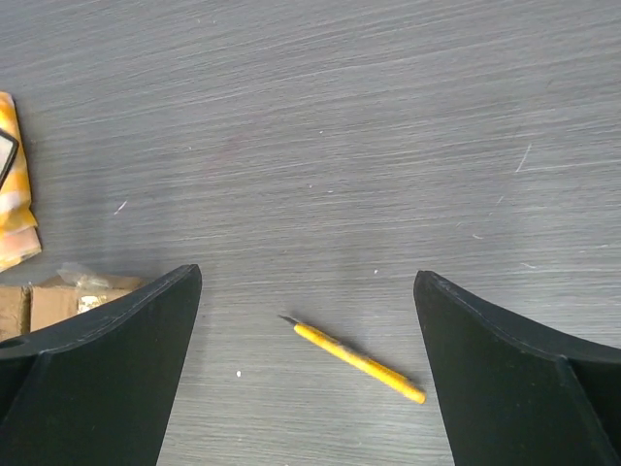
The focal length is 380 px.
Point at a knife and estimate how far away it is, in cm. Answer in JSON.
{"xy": [359, 362], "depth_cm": 35.1}
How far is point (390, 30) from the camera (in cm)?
38.6
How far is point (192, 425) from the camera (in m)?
0.391
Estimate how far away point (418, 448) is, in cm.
33.0
